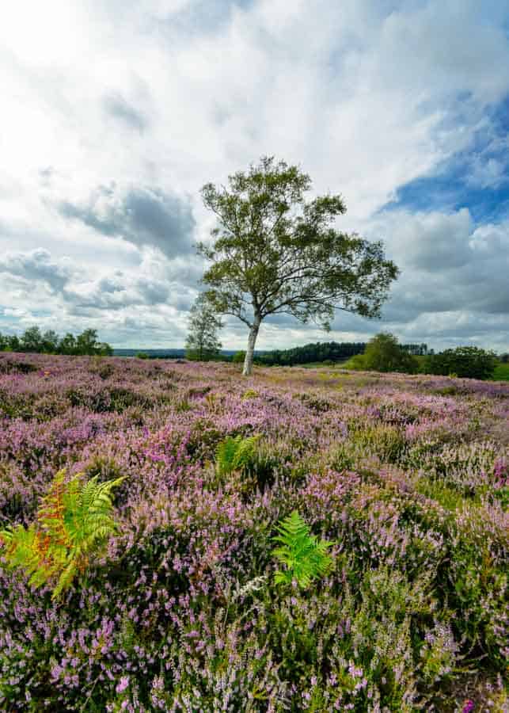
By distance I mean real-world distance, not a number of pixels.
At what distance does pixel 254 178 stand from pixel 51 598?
808 inches

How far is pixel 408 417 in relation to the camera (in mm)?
6789

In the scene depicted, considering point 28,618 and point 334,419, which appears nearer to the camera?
point 28,618

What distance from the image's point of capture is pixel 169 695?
1594 millimetres

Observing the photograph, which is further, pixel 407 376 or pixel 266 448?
pixel 407 376

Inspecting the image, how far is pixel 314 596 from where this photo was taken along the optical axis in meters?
1.91

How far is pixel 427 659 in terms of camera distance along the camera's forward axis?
1778 millimetres

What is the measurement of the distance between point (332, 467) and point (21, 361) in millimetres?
12055

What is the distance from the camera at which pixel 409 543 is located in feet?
8.52

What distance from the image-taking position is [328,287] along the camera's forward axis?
18.1 metres

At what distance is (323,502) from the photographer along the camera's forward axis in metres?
2.97

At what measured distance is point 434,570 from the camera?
2229mm

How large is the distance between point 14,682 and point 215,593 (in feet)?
3.66

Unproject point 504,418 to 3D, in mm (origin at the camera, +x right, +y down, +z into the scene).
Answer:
(5911, 1468, 7207)

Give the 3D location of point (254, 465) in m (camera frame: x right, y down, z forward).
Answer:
(0.00, 1.34, 3.77)

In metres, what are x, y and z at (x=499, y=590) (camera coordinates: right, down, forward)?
(1.75, 1.68, 2.19)

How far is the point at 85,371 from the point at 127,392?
363 cm

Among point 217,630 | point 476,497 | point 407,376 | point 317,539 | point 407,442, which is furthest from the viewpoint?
point 407,376

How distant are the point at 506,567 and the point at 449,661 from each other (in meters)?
1.03

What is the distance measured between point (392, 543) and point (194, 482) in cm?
196

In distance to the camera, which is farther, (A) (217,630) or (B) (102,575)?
(B) (102,575)

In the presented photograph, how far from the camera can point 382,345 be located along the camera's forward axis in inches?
2933

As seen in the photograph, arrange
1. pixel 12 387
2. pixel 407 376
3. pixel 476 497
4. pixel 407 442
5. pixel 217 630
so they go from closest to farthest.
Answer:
pixel 217 630 < pixel 476 497 < pixel 407 442 < pixel 12 387 < pixel 407 376
